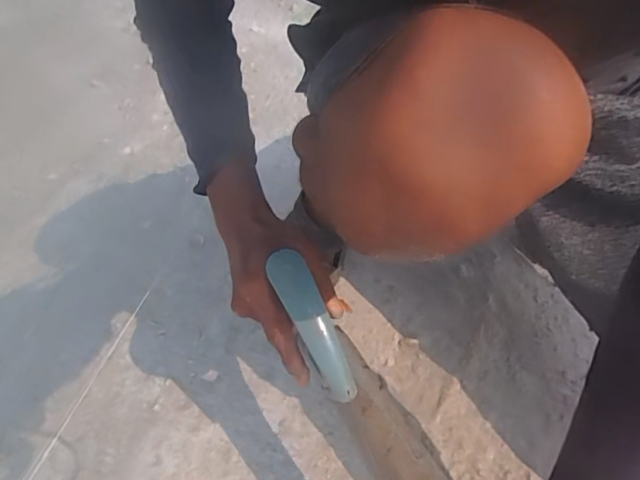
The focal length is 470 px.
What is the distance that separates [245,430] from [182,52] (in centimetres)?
43.5

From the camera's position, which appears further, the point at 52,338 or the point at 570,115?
the point at 52,338

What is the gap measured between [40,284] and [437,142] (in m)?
0.717

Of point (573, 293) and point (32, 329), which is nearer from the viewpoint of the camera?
point (573, 293)

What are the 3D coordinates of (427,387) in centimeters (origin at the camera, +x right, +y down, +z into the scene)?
(13.4, 18.7, 59.6)

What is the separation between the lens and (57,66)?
1095 millimetres

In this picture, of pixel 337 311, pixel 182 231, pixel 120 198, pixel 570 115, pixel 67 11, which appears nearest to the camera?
pixel 570 115

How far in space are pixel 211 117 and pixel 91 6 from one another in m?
1.051

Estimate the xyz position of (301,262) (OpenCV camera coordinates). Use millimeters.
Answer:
(-15, 18, 362)

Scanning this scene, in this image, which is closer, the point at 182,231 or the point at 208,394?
the point at 208,394

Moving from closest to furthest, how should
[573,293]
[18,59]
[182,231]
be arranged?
[573,293]
[182,231]
[18,59]

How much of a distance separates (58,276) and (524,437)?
697mm

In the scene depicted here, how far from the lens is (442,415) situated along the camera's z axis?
56.8 centimetres

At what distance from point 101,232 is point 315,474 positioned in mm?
533

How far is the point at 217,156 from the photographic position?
17.91 inches

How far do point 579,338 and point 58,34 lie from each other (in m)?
1.286

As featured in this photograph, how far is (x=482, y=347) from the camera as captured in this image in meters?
0.628

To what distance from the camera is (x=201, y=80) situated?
1.543 ft

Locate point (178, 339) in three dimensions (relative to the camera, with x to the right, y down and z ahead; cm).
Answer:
(-19.9, 14.1, 63.7)

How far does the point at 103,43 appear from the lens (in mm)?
1233

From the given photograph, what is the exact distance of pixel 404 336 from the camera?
65.1cm

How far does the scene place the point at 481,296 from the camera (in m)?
0.680

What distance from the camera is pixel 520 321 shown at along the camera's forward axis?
652mm
